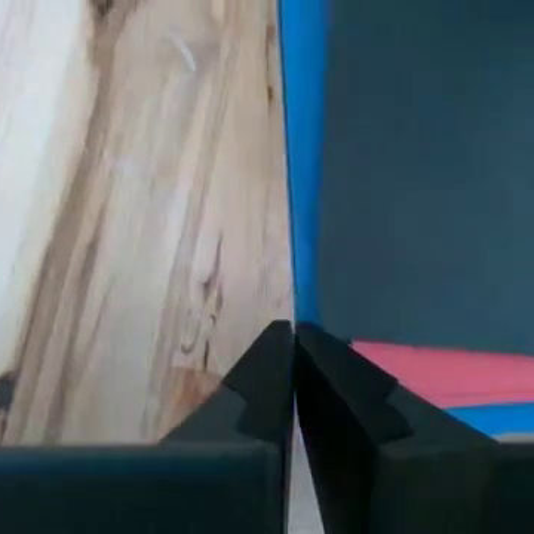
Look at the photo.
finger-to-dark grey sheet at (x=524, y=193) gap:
7.4 cm
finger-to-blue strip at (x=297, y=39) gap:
8.2 cm
